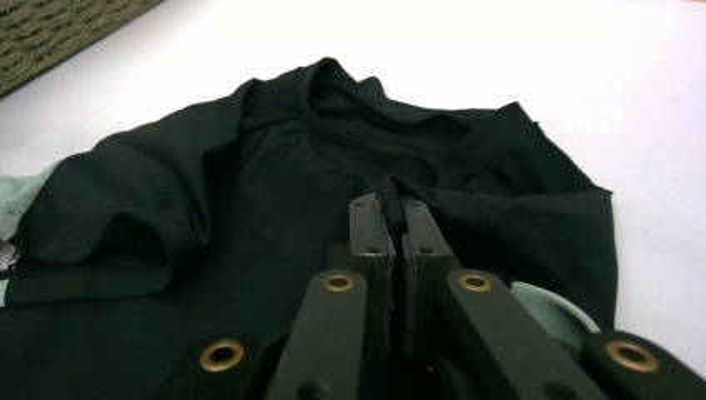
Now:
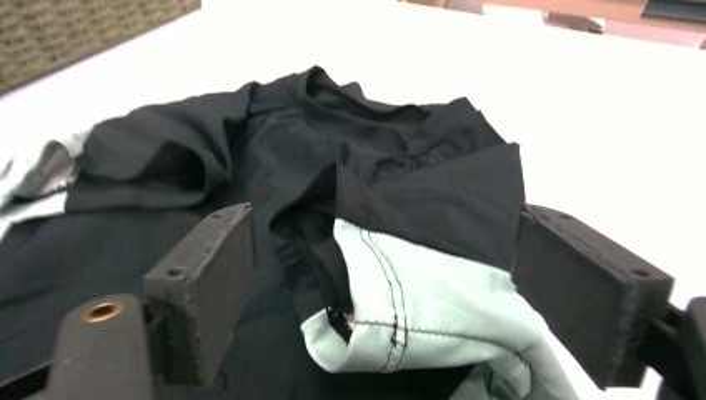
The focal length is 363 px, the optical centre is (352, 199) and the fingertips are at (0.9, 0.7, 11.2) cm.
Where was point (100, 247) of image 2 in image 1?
[49, 350]
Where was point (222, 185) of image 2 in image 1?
[200, 252]
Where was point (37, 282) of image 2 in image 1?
out of view
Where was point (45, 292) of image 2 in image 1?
out of view
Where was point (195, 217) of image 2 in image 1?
[162, 305]
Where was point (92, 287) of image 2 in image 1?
[53, 393]
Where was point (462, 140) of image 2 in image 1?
[511, 169]
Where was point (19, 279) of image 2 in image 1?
out of view
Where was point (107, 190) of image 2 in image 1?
[54, 277]
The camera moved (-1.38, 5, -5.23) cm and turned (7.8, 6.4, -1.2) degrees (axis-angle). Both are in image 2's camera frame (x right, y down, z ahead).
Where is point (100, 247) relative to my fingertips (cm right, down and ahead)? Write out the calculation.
Match in image 1: (49, 350)
Lens distortion: small
Without the rotation = (49, 350) rotated by (-7.8, -6.4, 1.2) degrees = (-59, 426)
Parallax in y = 426 - 247 = 179 px
Pixels from centre = 426 - 199 = 227 px
Depth = (focal length * move down - pixels from centre * move ahead) / parallax = (363 * 5 - 227 * (-5.23)) / 179 = (1815 - (-1187.21)) / 179 = 3002.21 / 179 = 16.8 cm
Right of the camera = (x - centre x) * depth / focal length = (100 - 352) * 16.8 / 363 = -11.7 cm
Down from the camera = (y - centre y) * depth / focal length = (247 - 199) * 16.8 / 363 = 2.2 cm
Offset = (right, down, depth) - fingertips = (-11.7, 2.2, 16.8) - (0.9, 0.7, 11.2) = (-12.6, 1.5, 5.6) cm
If I closed now, would that point be between the fingertips? no
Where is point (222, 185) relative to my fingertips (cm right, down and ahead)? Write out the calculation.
Match in image 1: (200, 252)
Lens distortion: small
Without the rotation = (200, 252) rotated by (-7.8, -6.4, 1.2) degrees = (142, 304)
Parallax in y = 304 - 185 = 119 px
Pixels from centre = 304 - 199 = 105 px
Depth = (focal length * move down - pixels from centre * move ahead) / parallax = (363 * 5 - 105 * (-5.23)) / 119 = (1815 - (-549.15)) / 119 = 2364.15 / 119 = 19.9 cm
Right of the camera = (x - centre x) * depth / focal length = (222 - 352) * 19.9 / 363 = -7.1 cm
Down from the camera = (y - centre y) * depth / focal length = (185 - 199) * 19.9 / 363 = -0.8 cm
Offset = (right, down, depth) - fingertips = (-7.1, -0.8, 19.9) - (0.9, 0.7, 11.2) = (-8.0, -1.5, 8.7) cm
If I closed now, would that point be between the fingertips? no
